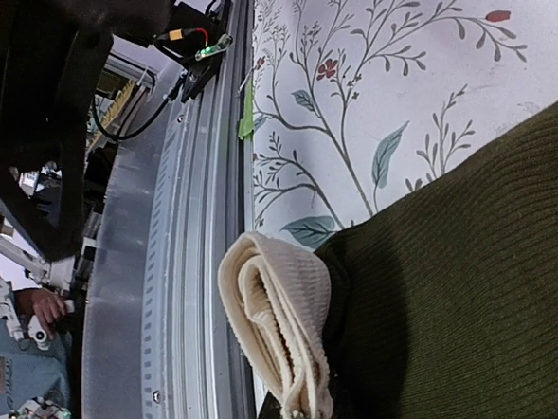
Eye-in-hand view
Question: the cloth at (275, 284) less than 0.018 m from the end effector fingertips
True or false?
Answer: False

